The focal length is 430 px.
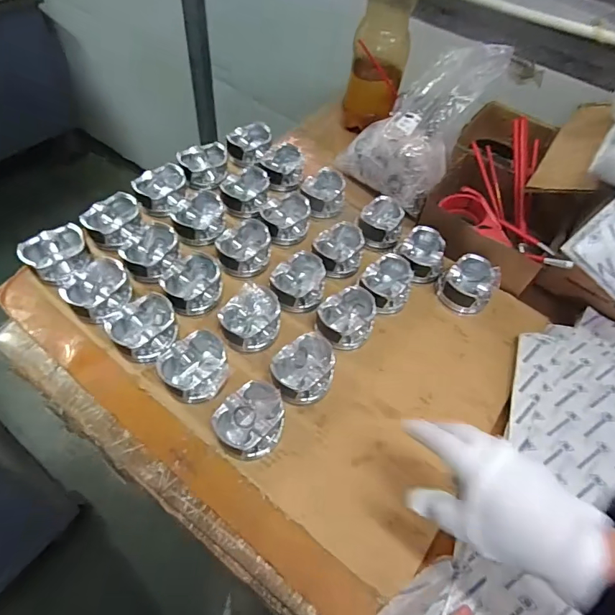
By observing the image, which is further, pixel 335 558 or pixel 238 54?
pixel 238 54

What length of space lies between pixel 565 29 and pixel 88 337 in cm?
91.2

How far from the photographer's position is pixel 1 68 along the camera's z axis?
1545 mm

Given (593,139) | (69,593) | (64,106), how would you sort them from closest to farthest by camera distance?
(593,139) → (69,593) → (64,106)

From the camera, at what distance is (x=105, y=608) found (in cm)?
112.8

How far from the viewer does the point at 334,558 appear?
450 mm

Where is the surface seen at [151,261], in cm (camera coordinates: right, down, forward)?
(-22.3, -6.6, 61.2)

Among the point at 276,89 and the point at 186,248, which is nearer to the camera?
the point at 186,248

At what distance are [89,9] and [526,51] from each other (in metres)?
1.73

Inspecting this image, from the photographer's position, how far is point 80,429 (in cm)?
51.7

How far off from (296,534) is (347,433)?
12.6cm

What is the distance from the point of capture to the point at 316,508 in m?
0.47

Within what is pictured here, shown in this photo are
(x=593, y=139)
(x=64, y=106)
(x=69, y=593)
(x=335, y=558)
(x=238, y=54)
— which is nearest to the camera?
(x=335, y=558)

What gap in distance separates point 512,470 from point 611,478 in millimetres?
307

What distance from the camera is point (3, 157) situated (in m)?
1.74

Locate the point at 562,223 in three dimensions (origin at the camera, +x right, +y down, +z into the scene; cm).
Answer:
(41.5, -13.8, 69.7)

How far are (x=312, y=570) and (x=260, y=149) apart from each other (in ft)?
2.15

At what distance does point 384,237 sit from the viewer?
69.9 centimetres

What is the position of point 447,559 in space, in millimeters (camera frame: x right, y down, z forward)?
(149, 266, 452)

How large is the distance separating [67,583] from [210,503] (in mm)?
915

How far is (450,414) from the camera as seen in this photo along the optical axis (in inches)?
21.72

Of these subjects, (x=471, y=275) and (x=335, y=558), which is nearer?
(x=335, y=558)

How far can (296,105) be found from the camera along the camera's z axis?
53.51 inches
